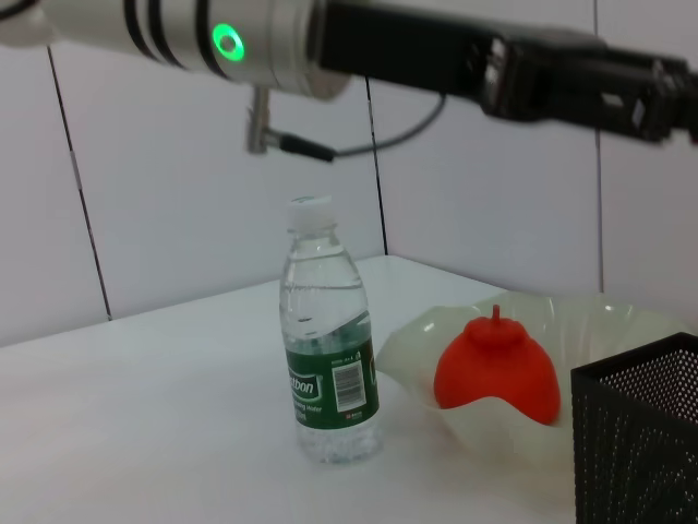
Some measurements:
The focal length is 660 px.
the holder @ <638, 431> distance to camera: 26 centimetres.
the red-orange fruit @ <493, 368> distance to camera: 45 centimetres.
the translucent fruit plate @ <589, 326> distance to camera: 53 centimetres.
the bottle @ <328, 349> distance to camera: 42 centimetres.
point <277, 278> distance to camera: 93 centimetres.
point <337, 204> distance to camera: 94 centimetres.
